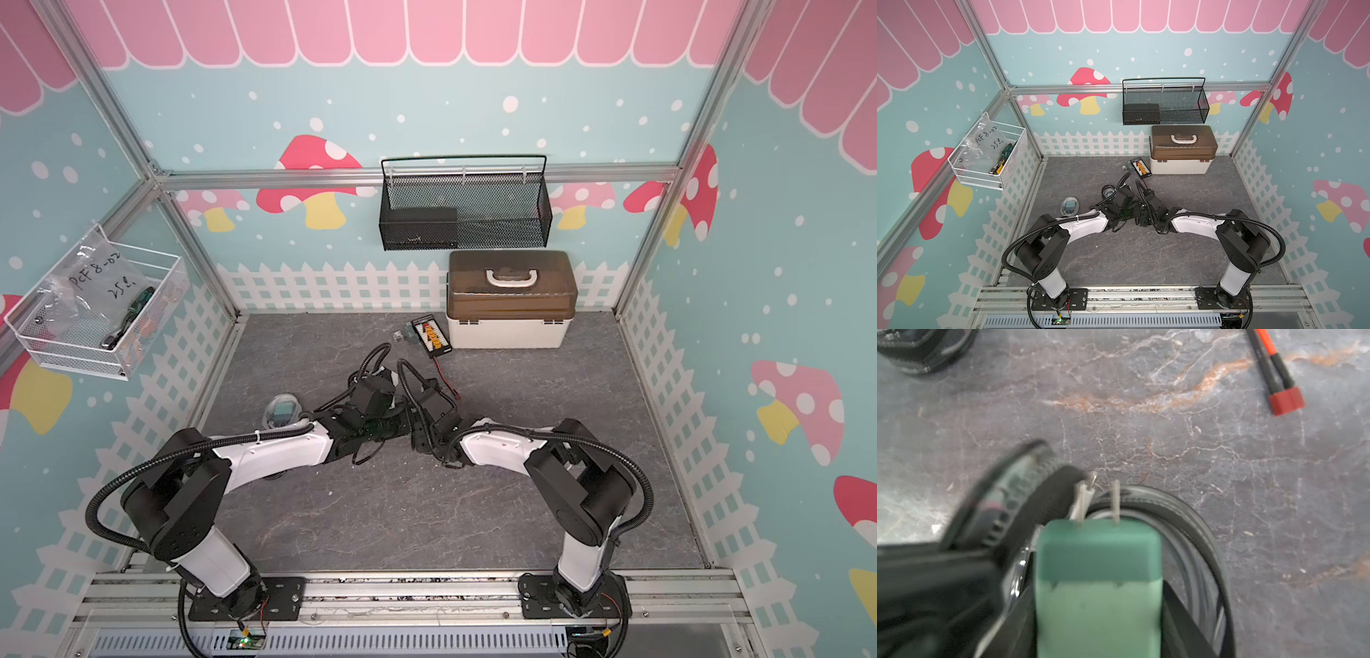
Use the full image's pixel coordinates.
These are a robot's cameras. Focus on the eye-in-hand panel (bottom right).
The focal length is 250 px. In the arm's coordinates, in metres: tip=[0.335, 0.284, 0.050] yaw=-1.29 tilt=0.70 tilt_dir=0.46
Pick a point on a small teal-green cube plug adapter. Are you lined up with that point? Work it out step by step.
Small teal-green cube plug adapter: pixel (1098, 631)
Where the gripper would land if it went straight down: (1095, 604)
Gap right in the picture ≈ 0.004 m
Gap up in the picture ≈ -0.001 m
Picture right, in the arm's axes = (cos(yaw), sin(yaw)) = (cos(-1.29), sin(-1.29)) = (0.277, -0.961)
Picture up, in the arm's axes = (-sin(yaw), cos(yaw)) = (0.961, 0.277)
Move = gap right × picture right + gap up × picture up = 0.004 × (0.277, -0.961) + (-0.001) × (0.961, 0.277) = (0.000, -0.004) m
Target = tip + move = (0.335, 0.284) + (0.000, -0.004) = (0.335, 0.280) m
Distance to move = √(0.000² + (-0.004)²) = 0.004 m
Lined up (within 0.02 m)? 0.004 < 0.02, so yes
